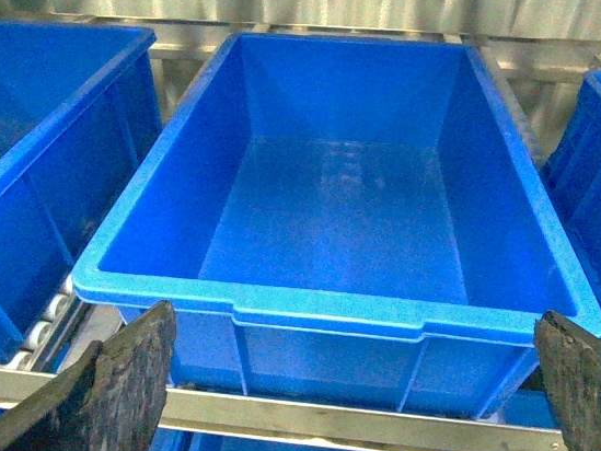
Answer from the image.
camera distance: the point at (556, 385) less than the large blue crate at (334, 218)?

yes

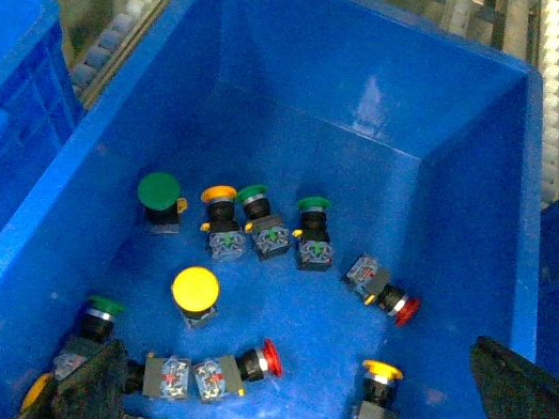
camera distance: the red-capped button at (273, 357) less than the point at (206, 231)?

yes

